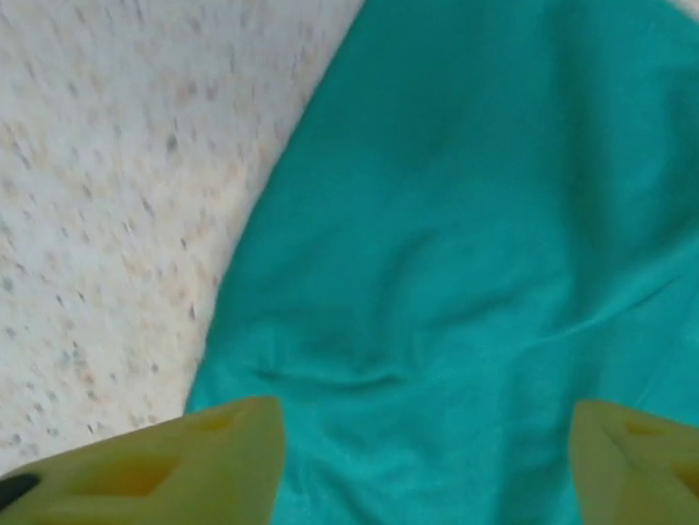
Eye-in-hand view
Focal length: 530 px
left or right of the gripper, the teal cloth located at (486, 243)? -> I'd say right.
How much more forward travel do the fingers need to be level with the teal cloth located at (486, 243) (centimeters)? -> The teal cloth located at (486, 243) is 9.0 cm ahead.
